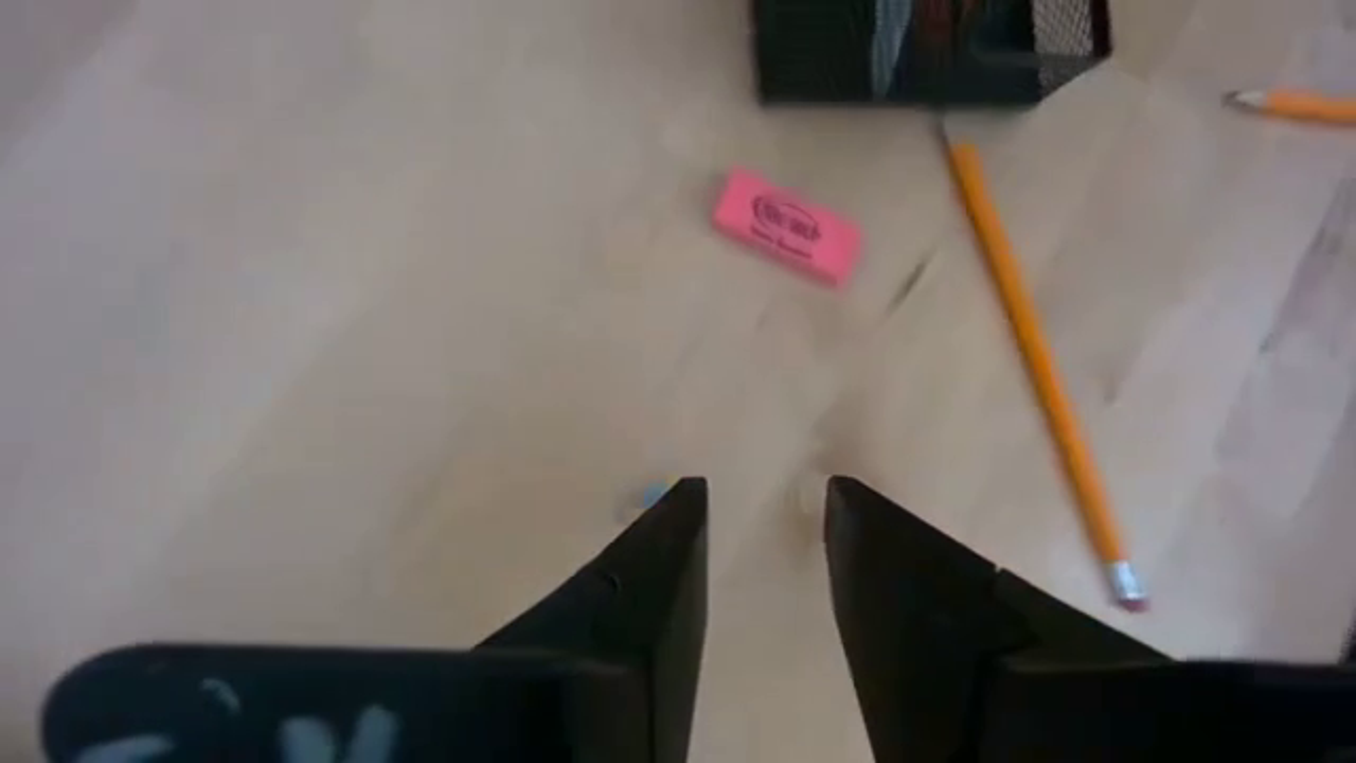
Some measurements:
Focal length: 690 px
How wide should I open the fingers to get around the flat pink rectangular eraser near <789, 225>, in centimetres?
That'd be about 2.2 cm.
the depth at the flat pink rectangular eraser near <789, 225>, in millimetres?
It's roughly 230 mm from the lens.
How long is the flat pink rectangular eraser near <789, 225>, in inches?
2.1 in end to end.
